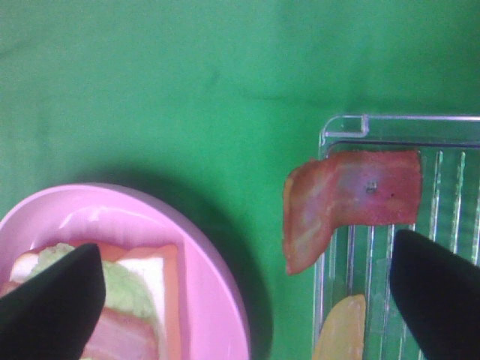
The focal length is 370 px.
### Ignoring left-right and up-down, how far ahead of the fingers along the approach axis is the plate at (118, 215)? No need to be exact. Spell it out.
Fourteen centimetres

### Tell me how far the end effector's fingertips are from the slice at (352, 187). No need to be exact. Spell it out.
Twelve centimetres

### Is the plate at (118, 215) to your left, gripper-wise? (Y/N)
Y

